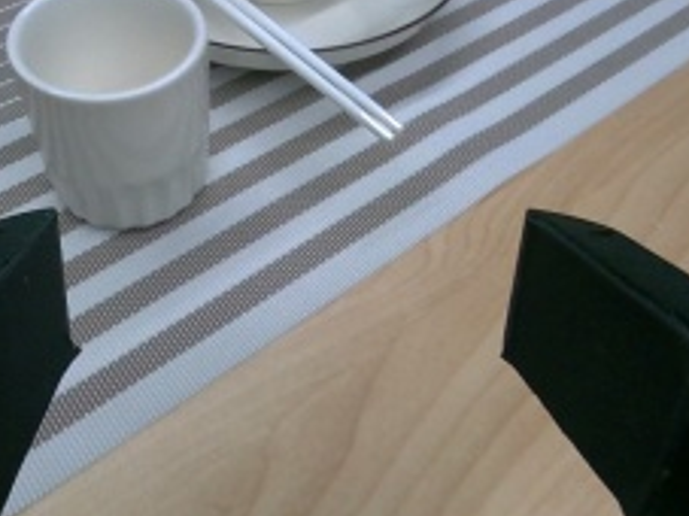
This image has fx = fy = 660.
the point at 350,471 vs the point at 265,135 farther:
the point at 265,135
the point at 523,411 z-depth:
9.0 inches
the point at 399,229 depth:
10.4 inches
